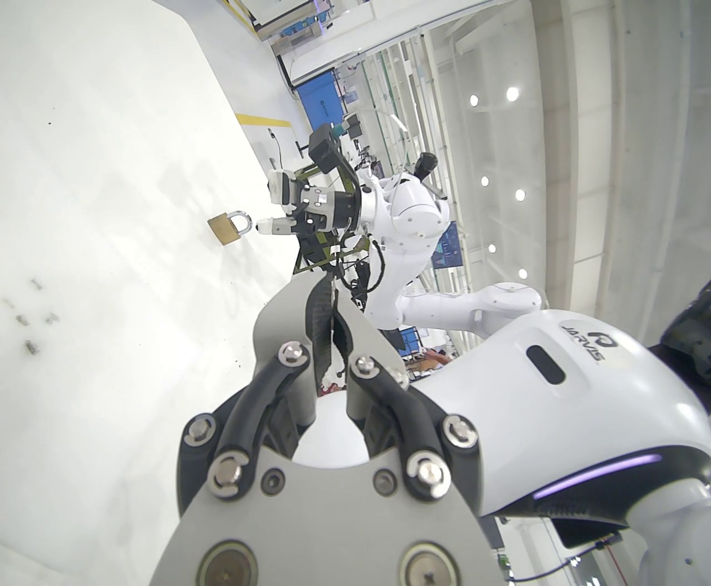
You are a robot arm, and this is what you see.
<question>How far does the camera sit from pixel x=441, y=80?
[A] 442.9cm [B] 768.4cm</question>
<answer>A</answer>
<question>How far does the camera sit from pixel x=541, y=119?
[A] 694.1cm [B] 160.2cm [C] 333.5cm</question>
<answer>C</answer>
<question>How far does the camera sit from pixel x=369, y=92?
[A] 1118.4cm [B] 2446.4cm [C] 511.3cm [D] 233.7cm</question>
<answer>C</answer>
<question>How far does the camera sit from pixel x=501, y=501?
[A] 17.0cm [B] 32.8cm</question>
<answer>B</answer>
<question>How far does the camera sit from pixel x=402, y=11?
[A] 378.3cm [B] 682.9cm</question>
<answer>A</answer>
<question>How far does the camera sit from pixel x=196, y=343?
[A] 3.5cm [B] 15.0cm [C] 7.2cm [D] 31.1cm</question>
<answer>D</answer>
